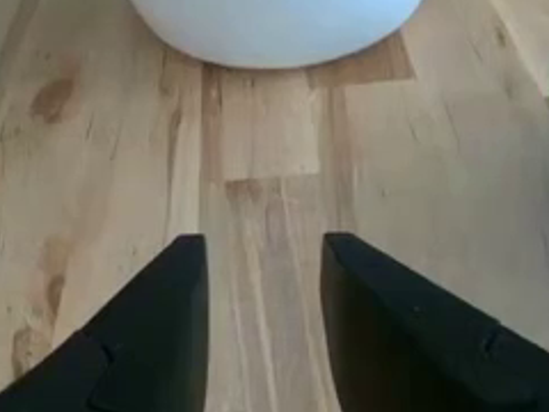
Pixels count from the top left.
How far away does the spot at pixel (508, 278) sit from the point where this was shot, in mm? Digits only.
241
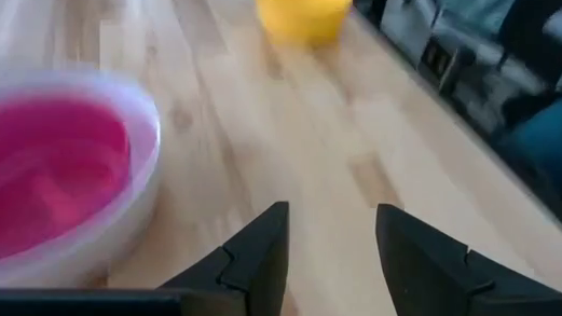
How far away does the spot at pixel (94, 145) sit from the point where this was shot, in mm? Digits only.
264
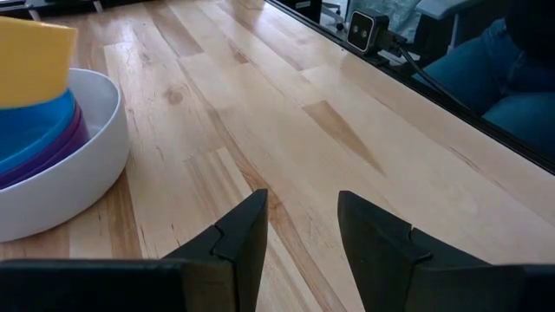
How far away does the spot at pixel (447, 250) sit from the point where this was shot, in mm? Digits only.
62
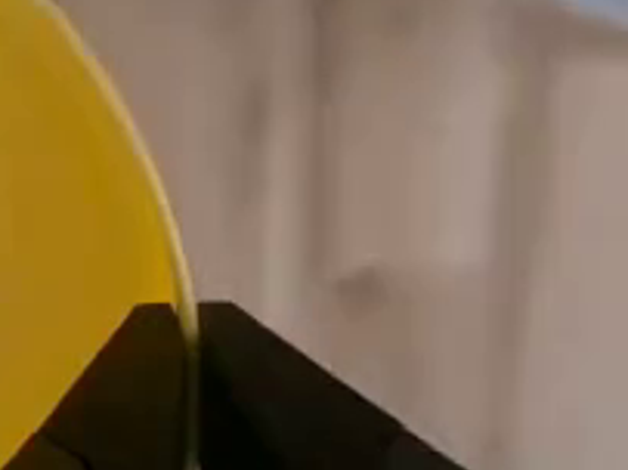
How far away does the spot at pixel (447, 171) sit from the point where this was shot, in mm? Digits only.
240
